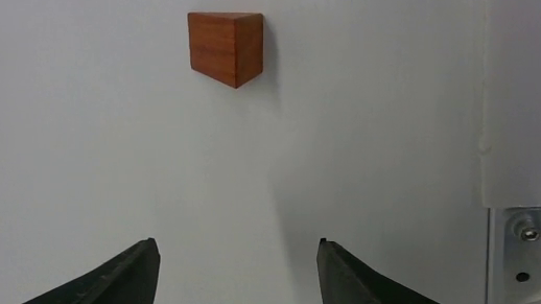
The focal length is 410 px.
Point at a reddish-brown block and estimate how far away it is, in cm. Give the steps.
Position in the image: (226, 40)
Edge pixels: (225, 14), (225, 84)
Size in pixels = 84 - 14 = 70 px
Real size ≈ 3.0 cm
Distance from the camera = focal length * real size / size in pixels = 410 * 3.0 / 70 = 17.6 cm
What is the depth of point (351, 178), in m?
0.227
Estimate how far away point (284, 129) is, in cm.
22.6
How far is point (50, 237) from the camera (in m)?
0.327
